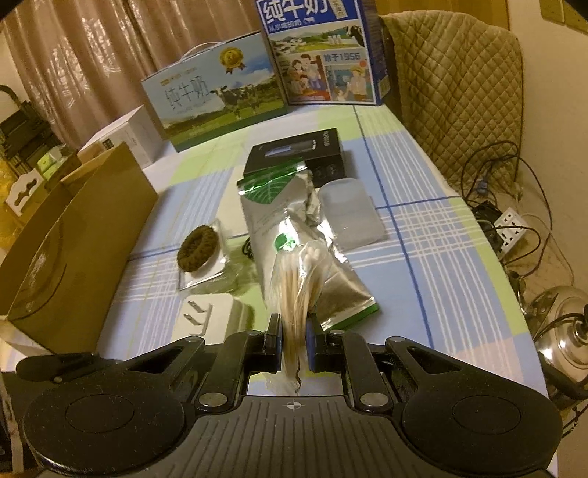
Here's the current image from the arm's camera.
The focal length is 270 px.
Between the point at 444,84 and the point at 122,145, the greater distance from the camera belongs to the point at 444,84.
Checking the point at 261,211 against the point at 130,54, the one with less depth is the point at 261,211.
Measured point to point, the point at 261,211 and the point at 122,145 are 29.8 centimetres apart.
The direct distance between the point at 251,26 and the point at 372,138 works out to 116.1 centimetres.
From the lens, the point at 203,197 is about 40.8 centimetres away.
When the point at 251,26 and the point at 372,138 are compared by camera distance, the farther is the point at 251,26.
